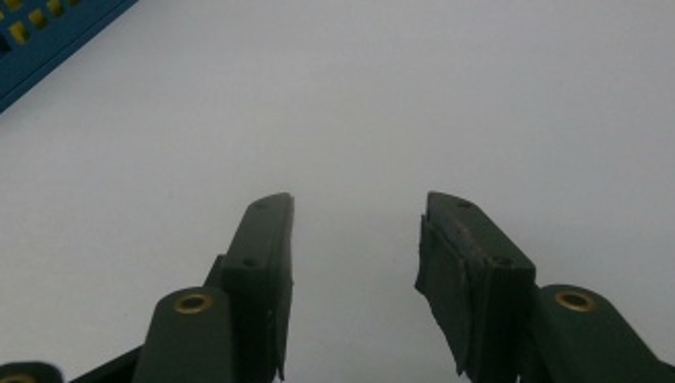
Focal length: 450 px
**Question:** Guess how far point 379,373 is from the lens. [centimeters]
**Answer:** 13.6 cm.

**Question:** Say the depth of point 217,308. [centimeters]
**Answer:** 6.6 cm.

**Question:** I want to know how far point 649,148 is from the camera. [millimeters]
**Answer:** 189 mm.

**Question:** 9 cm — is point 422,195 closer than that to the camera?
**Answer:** No.

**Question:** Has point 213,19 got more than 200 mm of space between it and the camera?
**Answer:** Yes.

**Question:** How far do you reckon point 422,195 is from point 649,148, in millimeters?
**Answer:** 97 mm.

